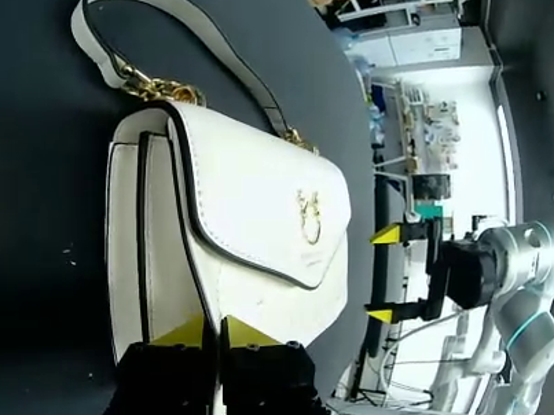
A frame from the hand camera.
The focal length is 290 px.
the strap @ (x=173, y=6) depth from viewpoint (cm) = 14.6
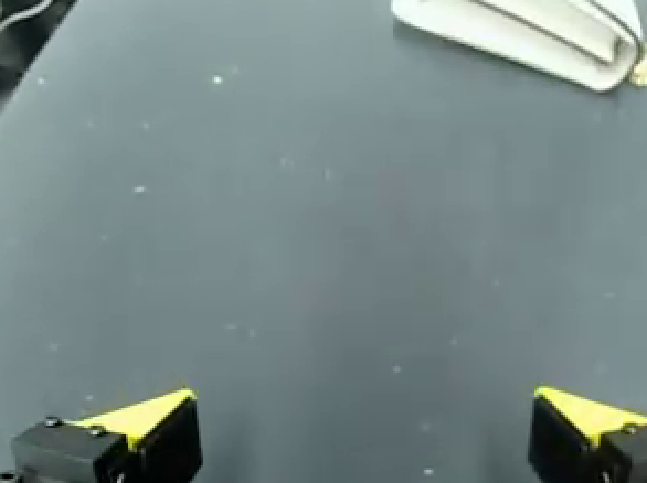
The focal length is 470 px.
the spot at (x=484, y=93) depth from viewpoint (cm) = 22.7
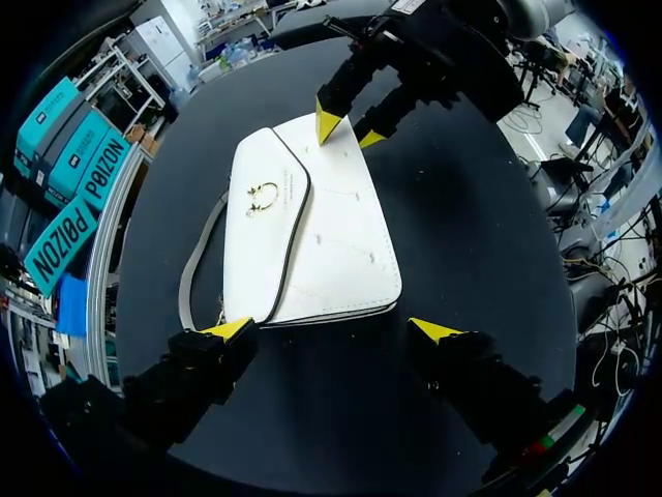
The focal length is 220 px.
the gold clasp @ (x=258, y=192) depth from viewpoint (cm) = 17.8
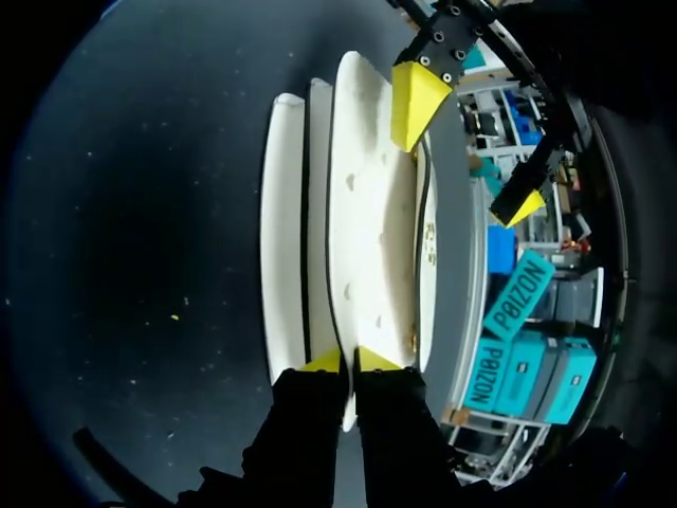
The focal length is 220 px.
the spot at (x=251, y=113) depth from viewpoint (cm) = 10.5
